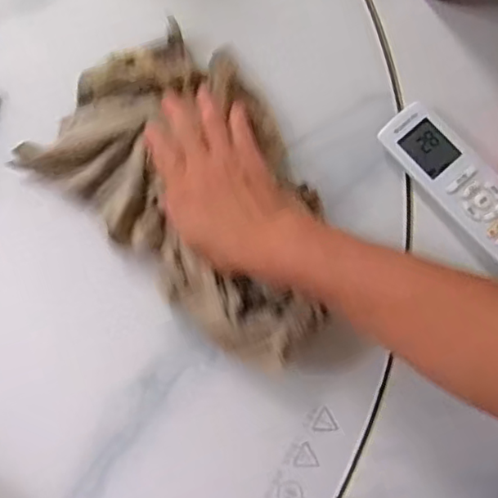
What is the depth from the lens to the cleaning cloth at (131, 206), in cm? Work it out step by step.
Edges: (77, 92), (326, 316)
Physical size parallel to the image plane ≈ 26.5 cm
Size in pixels = √((326 - 77)² + (316 - 92)²) = 335 px
Focal length ≈ 610 px
Depth = focal length × physical size / size in pixels = 610 × 26.5 / 335 = 48.3 cm
